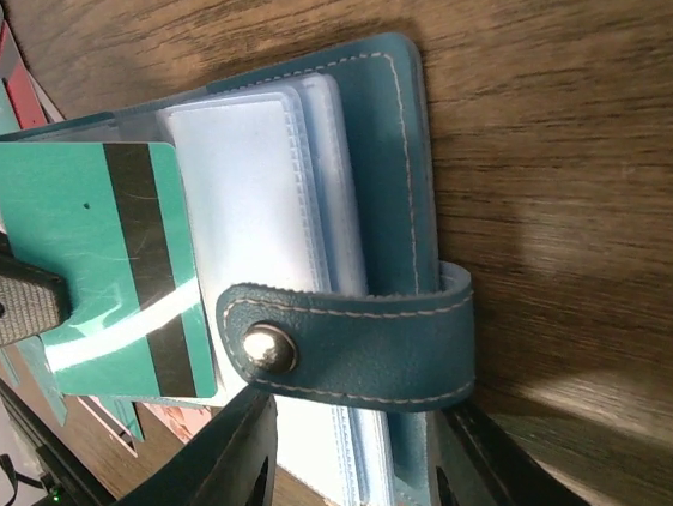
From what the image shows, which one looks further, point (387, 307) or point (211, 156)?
point (211, 156)

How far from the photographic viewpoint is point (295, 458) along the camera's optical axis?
11.2 centimetres

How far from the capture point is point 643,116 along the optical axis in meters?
0.059

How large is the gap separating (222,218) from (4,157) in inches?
2.68

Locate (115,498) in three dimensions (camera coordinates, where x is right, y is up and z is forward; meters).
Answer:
(-0.176, -0.195, 0.375)

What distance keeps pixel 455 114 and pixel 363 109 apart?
0.016m

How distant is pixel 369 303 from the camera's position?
71 mm

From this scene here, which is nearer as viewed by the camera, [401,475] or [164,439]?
[401,475]

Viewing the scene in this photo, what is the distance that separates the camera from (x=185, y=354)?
0.472 ft

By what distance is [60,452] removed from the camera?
0.457 metres

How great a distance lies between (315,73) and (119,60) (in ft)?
0.289

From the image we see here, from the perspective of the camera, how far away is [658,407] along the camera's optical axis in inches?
2.79

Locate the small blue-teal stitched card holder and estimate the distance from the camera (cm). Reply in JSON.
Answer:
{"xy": [382, 160], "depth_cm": 8.1}

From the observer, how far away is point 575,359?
7.7cm

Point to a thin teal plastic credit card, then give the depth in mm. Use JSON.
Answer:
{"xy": [83, 232], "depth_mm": 132}

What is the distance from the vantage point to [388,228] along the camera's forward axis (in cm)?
8.4

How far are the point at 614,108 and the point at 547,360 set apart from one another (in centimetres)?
4.3

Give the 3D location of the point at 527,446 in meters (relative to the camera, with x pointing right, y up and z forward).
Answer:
(0.037, -0.037, 0.090)

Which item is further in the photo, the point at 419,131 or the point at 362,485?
the point at 362,485
